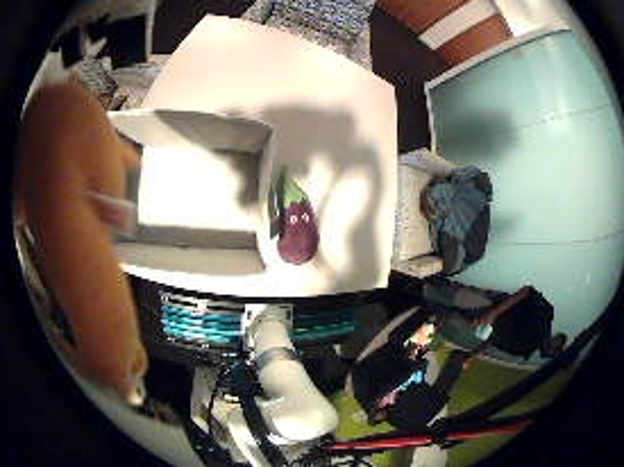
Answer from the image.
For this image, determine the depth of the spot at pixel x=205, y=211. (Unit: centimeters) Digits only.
32.8
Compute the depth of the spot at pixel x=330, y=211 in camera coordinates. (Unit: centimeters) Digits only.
44.8
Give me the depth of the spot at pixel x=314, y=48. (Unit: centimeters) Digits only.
35.4
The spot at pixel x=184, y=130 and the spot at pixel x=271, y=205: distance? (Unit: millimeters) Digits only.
207
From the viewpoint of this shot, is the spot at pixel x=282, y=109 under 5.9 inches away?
no
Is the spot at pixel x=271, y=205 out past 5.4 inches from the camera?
yes
